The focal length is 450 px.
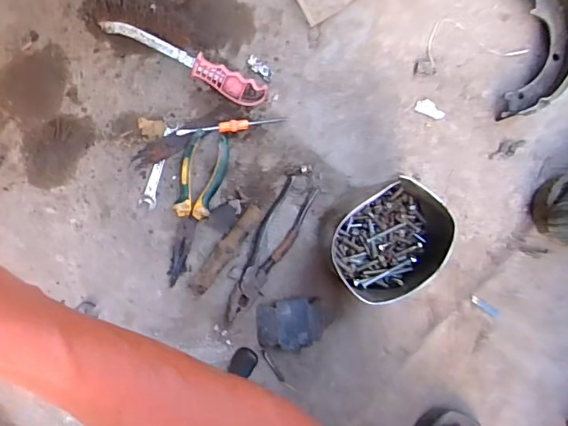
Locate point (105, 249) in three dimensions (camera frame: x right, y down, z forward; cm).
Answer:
(-22.3, 4.5, 53.8)

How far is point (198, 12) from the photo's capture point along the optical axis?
0.566 meters

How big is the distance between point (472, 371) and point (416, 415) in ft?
0.323

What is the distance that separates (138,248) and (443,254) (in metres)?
0.365

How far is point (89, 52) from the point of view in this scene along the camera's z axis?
1.775ft

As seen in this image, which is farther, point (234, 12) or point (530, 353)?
point (530, 353)

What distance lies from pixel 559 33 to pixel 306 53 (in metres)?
0.324

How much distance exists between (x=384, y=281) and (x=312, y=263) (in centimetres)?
9.2

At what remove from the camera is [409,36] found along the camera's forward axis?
2.066 ft

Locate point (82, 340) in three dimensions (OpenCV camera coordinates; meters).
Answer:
(-0.109, 0.068, 0.228)

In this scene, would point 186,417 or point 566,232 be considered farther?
point 566,232

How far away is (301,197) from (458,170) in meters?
0.213

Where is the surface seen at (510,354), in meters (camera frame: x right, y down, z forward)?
(0.304, 0.195, 0.645)

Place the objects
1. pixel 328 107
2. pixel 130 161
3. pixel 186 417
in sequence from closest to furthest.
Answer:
pixel 186 417
pixel 130 161
pixel 328 107

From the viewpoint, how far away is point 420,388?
0.622 meters

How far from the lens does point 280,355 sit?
0.588m

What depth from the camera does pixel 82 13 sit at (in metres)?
0.538

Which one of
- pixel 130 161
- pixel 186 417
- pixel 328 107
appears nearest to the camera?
pixel 186 417

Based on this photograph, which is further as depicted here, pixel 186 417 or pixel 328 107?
pixel 328 107

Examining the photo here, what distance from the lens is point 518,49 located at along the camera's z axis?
2.162 ft

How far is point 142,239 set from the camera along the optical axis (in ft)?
1.815

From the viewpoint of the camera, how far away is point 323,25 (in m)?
0.602
